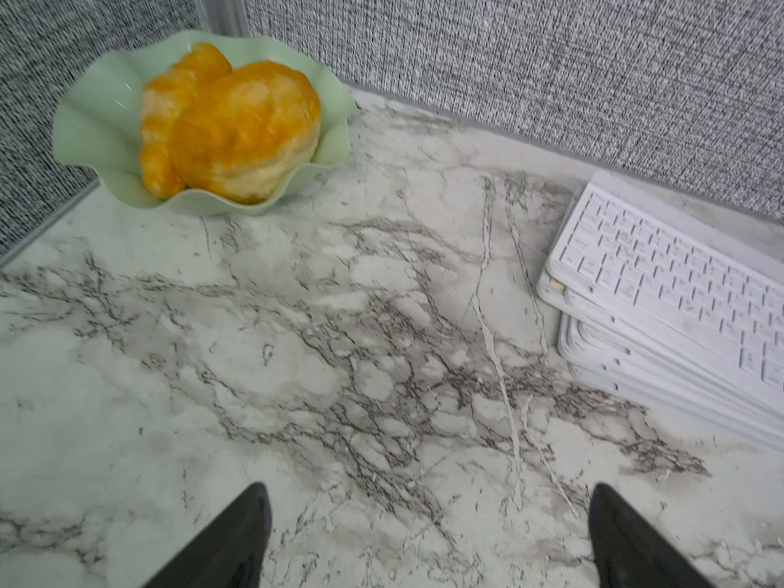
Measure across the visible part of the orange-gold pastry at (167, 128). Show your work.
True span ~ 12.5 cm
Edge pixels: (144, 185), (202, 43)
Span in the image = sqrt((202 - 144)**2 + (185 - 43)**2) = 153 px
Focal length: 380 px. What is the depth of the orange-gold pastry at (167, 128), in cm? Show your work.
Distance from the camera = focal length * true span / span in the image = 380 * 12.5 / 153 = 31.0 cm
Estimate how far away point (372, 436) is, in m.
0.247
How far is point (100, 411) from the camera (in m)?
0.230
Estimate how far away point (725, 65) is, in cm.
39.2
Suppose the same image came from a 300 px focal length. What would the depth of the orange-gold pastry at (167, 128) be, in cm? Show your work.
Distance from the camera = focal length * true span / span in the image = 300 * 12.5 / 153 = 24.5 cm
